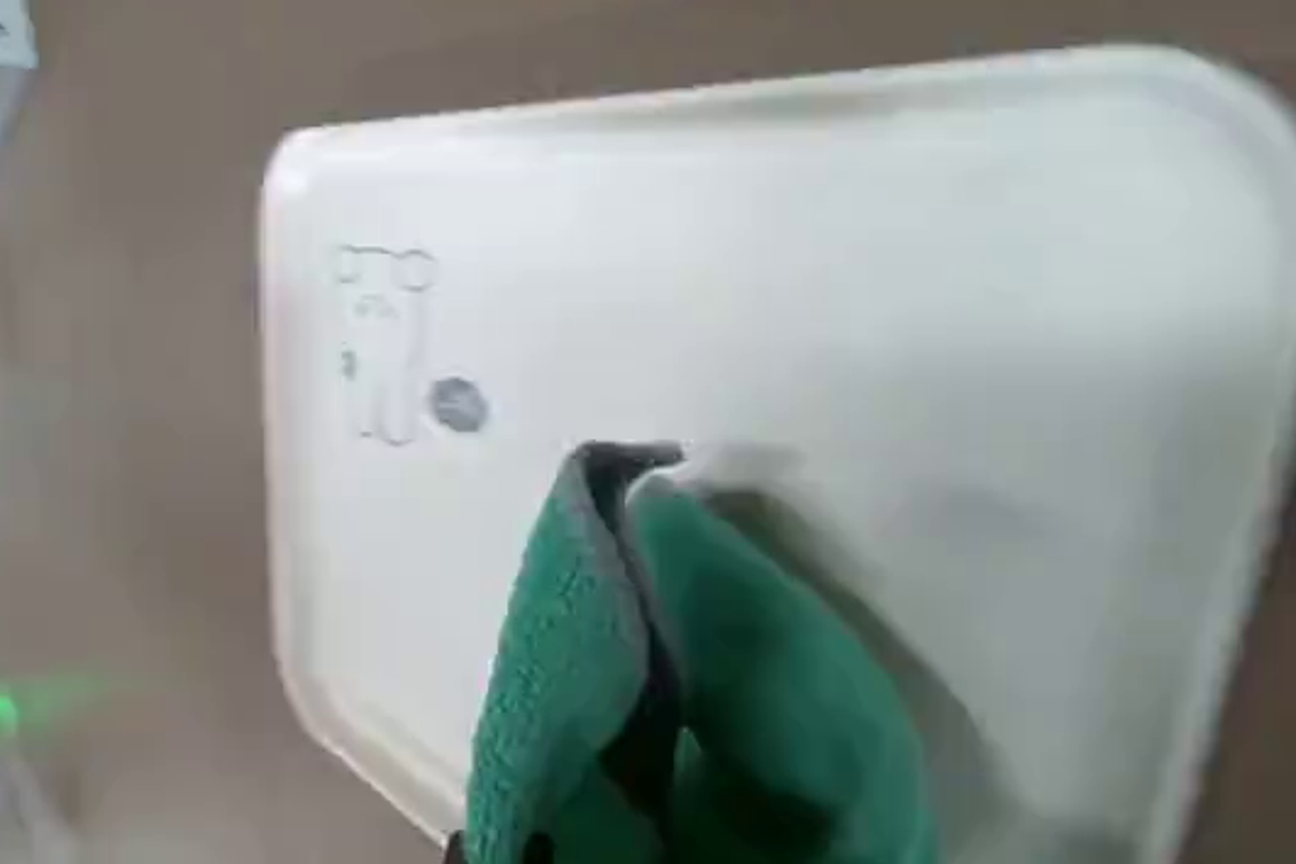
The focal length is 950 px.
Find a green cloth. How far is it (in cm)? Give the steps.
Position in the image: (792, 855)
Endpoints: (499, 656), (934, 826)
Span in pixels = sqrt((934 - 499)^2 + (826 - 656)^2) = 467 px
Physical span: about 8.2 cm
Depth = focal length * physical span / span in pixels = 950 * 8.2 / 467 = 16.7 cm
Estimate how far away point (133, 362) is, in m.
0.50
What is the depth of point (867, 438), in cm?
18.2
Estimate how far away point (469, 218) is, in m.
0.27
